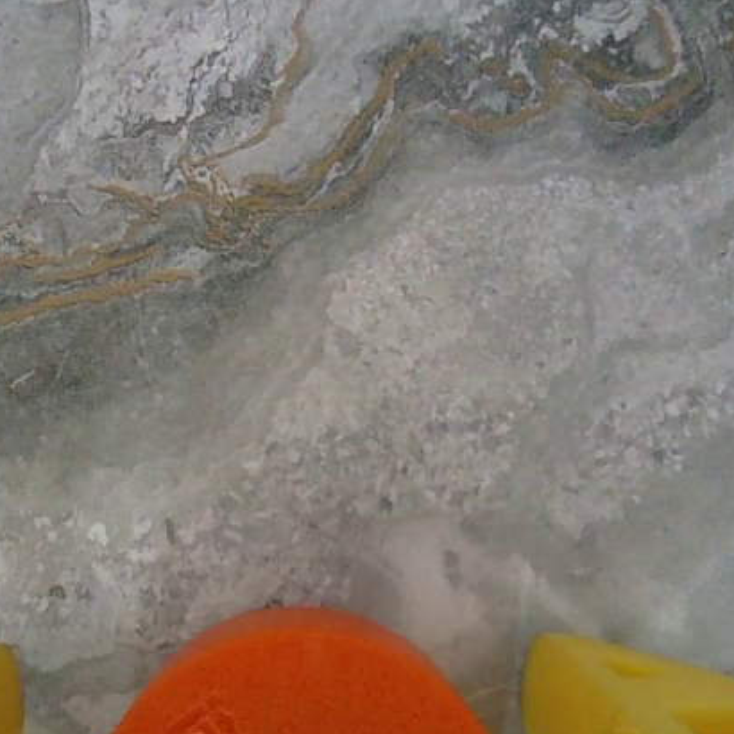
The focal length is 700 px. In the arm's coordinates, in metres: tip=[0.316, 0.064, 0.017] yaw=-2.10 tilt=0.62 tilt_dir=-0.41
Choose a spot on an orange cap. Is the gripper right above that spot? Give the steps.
Orange cap: pixel (303, 733)
Going straight down, the gripper lands at: (273, 675)
Error right in the picture ≈ 0.005 m
Error up in the picture ≈ -0.004 m
Picture right, in the arm's axes = (cos(yaw), sin(yaw)) = (cos(-2.10), sin(-2.10)) = (-0.505, -0.863)
Picture up, in the arm's axes = (-sin(yaw), cos(yaw)) = (0.863, -0.505)
Move = error right × picture right + error up × picture up = 0.005 × (-0.505, -0.863) + (-0.004) × (0.863, -0.505) = (-0.006, -0.002) m
Target = tip + move = (0.316, 0.064) + (-0.006, -0.002) = (0.310, 0.062) m
Distance to move = √((-0.006)² + (-0.002)²) = 0.006 m
Lined up (within 0.02 m)? 0.006 < 0.02, so yes
